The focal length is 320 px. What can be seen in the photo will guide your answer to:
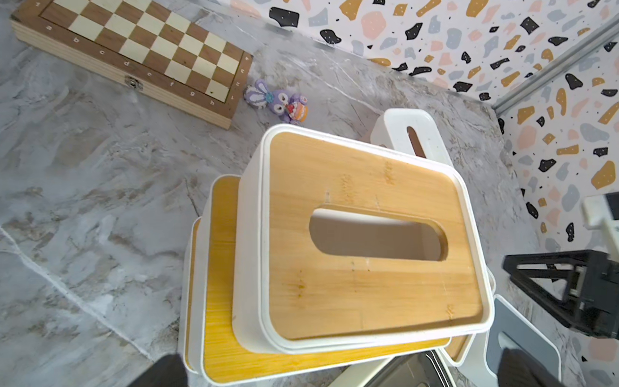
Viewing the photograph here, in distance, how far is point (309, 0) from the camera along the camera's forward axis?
1.885 feet

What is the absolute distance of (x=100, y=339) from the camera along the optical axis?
1.092 feet

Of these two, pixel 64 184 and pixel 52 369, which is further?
pixel 64 184

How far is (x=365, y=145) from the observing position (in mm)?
214

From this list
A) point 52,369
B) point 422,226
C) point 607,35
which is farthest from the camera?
point 607,35

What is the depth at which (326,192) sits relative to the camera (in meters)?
0.190

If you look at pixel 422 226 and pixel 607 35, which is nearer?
pixel 422 226

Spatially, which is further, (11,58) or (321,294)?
(11,58)

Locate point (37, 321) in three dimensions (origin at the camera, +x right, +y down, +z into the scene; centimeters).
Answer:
(-24.3, 10.7, 32.0)

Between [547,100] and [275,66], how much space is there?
729 millimetres

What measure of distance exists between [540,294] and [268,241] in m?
0.289

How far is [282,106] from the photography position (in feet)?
1.626

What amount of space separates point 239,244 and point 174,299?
223mm

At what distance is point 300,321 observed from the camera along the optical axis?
6.30 inches

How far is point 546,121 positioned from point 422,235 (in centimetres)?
81.1

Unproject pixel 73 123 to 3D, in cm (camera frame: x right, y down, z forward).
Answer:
(-26.2, -7.5, 39.0)

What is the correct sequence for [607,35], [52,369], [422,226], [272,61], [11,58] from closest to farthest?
[422,226] < [52,369] < [11,58] < [272,61] < [607,35]

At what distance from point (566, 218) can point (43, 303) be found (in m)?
0.972

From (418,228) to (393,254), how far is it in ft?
0.116

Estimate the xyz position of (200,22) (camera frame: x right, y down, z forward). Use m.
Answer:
(-0.166, -0.251, 0.517)

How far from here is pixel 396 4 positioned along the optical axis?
58.5 centimetres

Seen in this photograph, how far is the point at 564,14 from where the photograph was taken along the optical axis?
2.024ft

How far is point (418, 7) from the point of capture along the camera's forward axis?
595 mm
